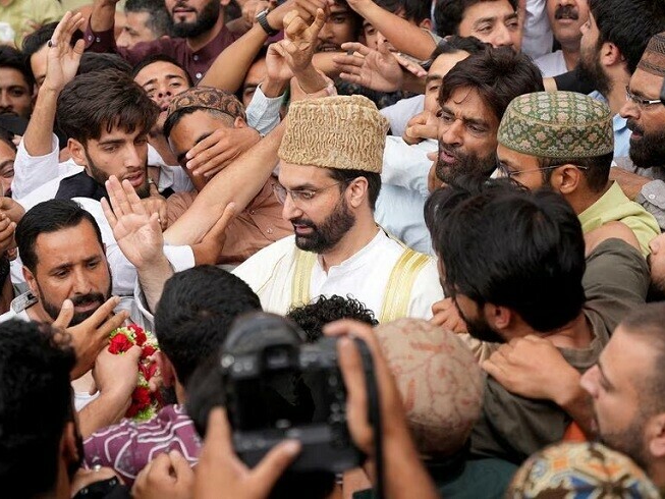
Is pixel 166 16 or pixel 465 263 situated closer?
pixel 465 263

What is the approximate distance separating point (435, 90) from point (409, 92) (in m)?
1.09

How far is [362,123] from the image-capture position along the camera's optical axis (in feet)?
14.9

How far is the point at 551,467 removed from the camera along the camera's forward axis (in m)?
2.42

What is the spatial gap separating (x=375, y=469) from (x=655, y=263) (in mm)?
2185

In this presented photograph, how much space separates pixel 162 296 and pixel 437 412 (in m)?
1.03

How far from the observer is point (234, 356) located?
2160 mm

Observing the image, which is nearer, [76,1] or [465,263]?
[465,263]

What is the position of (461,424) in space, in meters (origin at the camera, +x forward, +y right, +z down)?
(2.91, 0.32, 0.43)

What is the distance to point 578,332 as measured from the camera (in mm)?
3457

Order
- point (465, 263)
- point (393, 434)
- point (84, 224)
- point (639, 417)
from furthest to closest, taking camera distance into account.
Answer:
point (84, 224)
point (465, 263)
point (639, 417)
point (393, 434)

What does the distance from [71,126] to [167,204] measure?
0.60m

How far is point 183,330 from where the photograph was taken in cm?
329

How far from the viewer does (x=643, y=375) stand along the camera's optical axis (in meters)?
2.81

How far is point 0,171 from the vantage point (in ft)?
22.0

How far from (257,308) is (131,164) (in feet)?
7.90

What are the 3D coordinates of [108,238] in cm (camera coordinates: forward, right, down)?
(543, -104, -5)

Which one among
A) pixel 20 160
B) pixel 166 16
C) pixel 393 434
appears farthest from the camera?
pixel 166 16

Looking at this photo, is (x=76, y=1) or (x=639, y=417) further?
(x=76, y=1)

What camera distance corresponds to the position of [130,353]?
13.5 feet

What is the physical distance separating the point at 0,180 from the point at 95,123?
3.11 feet

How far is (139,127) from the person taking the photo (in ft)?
18.6

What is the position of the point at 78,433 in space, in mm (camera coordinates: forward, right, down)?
(3027, -658, 477)
